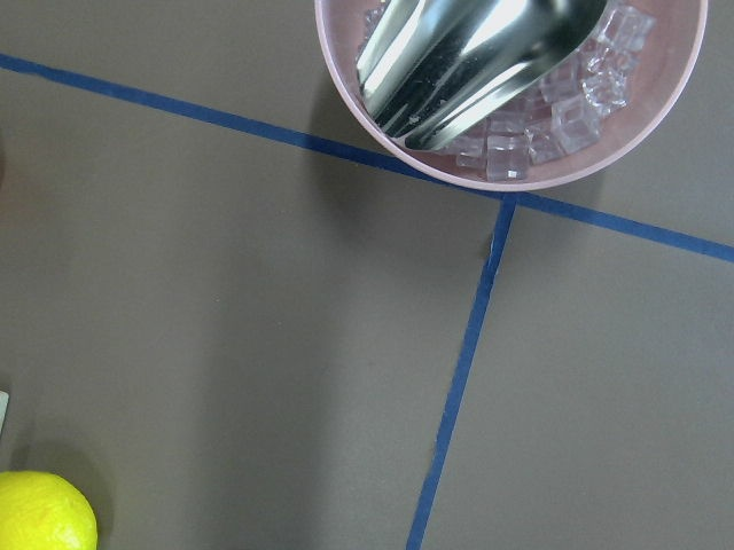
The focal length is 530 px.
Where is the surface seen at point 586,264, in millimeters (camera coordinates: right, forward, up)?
(152, 368, 6)

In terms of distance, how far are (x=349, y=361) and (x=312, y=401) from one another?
3.9 centimetres

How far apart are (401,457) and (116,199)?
0.27 meters

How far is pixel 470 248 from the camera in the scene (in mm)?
371

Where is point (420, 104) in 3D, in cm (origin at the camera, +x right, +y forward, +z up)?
(3.0, 30.9, 9.8)

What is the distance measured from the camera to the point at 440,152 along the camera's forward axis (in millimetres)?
326

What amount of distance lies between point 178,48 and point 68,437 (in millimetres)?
289

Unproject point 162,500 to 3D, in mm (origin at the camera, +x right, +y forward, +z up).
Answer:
(-148, 381, -163)

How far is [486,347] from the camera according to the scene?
372 mm

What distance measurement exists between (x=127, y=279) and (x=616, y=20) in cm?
36.0

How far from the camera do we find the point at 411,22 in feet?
0.96

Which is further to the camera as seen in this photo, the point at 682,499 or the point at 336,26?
the point at 682,499

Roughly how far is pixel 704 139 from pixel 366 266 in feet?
0.82

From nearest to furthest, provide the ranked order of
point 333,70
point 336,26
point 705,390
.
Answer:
1. point 333,70
2. point 336,26
3. point 705,390

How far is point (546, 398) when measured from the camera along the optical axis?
37.1cm

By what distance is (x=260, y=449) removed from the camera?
1.240 ft

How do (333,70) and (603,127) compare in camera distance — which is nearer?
(333,70)

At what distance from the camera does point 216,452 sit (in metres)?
0.38

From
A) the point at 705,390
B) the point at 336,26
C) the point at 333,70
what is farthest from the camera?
the point at 705,390

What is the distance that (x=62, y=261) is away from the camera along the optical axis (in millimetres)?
380

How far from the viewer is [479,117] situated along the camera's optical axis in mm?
292

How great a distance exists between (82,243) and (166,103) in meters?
0.12
